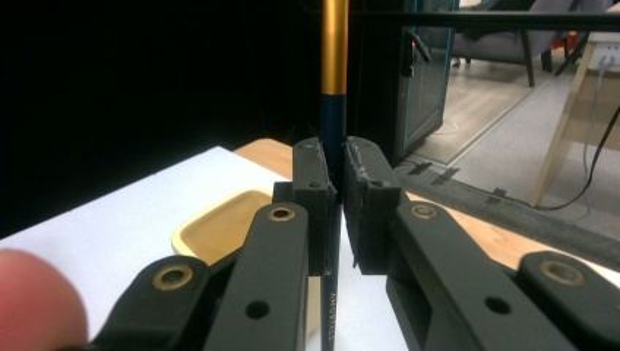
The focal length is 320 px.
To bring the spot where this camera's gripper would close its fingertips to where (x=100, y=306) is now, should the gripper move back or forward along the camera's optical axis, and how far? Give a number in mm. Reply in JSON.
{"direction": "forward", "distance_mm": 198}

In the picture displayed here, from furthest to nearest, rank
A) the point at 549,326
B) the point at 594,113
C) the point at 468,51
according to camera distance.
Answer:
the point at 468,51 → the point at 594,113 → the point at 549,326

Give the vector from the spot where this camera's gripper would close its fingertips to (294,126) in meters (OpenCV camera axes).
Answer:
(-0.081, -0.245, 1.447)

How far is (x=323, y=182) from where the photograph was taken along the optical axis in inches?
3.18

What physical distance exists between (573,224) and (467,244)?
1.681m

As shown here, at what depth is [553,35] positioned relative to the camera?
2.879 metres

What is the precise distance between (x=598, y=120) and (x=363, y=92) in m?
0.868

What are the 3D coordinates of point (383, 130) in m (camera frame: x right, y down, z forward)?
(0.365, -0.218, 1.562)

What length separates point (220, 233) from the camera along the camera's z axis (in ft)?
0.827

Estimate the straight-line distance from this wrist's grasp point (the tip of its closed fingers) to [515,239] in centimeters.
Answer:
35.0

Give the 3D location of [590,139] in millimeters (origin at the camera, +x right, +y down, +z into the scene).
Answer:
(1019, -129, 1146)

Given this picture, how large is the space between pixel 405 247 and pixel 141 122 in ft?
3.704

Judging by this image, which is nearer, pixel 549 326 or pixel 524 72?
pixel 549 326

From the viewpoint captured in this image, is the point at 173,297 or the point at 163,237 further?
the point at 163,237

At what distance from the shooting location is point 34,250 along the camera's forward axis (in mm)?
385

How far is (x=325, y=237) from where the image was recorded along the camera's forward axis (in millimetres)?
81

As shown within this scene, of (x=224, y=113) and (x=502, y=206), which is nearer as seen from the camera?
(x=224, y=113)

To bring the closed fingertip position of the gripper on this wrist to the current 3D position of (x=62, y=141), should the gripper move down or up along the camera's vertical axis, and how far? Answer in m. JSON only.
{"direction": "up", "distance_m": 0.101}

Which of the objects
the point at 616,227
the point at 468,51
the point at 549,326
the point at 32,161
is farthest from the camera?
the point at 468,51

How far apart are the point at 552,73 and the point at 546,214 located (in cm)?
233.1

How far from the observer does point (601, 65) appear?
1.048m

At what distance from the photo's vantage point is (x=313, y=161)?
91 mm

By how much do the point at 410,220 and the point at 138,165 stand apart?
1160 millimetres

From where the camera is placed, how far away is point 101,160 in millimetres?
970

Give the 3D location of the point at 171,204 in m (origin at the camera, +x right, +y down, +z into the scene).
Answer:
(-0.195, 0.041, 0.450)

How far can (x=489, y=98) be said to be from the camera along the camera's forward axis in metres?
2.601

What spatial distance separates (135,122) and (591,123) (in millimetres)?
1567
